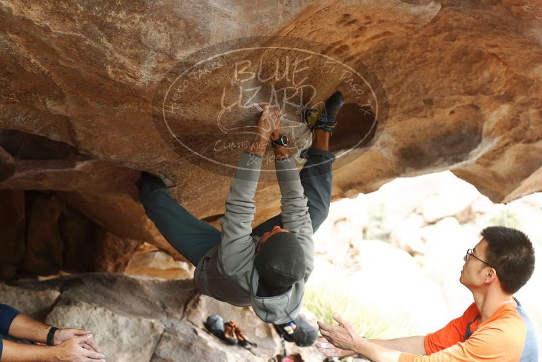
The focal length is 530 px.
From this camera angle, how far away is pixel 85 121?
8.50 feet

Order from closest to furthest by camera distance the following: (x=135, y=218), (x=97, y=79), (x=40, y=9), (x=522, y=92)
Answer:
(x=40, y=9) < (x=97, y=79) < (x=522, y=92) < (x=135, y=218)

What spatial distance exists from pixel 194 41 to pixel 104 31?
1.01 feet

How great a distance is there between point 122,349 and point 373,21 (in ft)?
7.68

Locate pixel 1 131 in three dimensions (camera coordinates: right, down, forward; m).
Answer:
(-1.62, -0.30, 3.20)

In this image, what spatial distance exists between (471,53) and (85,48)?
1.94 metres

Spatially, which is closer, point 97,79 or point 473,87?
point 97,79

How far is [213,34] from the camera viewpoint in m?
1.90

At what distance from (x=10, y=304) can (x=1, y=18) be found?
6.46 ft

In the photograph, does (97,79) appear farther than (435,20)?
No

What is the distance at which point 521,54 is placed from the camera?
267cm

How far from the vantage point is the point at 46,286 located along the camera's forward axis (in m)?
3.48

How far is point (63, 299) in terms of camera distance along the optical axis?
3281 millimetres

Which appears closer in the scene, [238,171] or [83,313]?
[238,171]

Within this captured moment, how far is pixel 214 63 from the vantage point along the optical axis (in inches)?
79.5

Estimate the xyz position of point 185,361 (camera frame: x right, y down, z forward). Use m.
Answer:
(-0.53, 1.13, 3.33)

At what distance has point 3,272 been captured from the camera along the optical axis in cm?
418

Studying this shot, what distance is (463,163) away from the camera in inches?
139

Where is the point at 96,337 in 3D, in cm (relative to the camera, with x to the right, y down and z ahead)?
(-103, 92, 316)

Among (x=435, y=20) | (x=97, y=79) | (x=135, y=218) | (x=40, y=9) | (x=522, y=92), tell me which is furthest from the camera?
(x=135, y=218)

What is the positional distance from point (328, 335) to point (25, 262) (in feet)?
10.7

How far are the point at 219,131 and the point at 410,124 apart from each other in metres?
1.31

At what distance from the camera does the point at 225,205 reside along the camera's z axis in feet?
8.13
